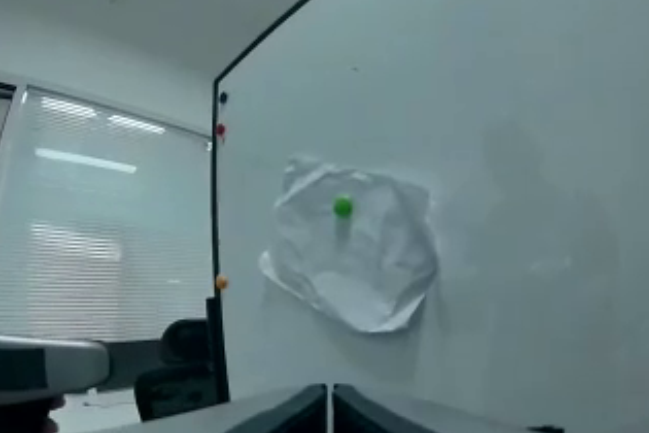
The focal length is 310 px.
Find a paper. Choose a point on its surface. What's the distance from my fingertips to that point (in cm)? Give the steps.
Where the fingertips would meet: pixel (308, 379), depth ≈ 10.7 cm
Paper: pixel (351, 246), depth ≈ 42.7 cm
Ahead = object depth - fingertip depth = 42.7 - 10.7 = 32.0 cm
Right of the fingertips ≈ 4.0 cm
Down from the fingertips ≈ -3.5 cm
Total distance = √(ahead² + right² + down²) = √(32.0² + 4.0² + (-3.5)²) = 32.4 cm
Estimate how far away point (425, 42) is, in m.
0.39
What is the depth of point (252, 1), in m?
2.33
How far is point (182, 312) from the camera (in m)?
1.83
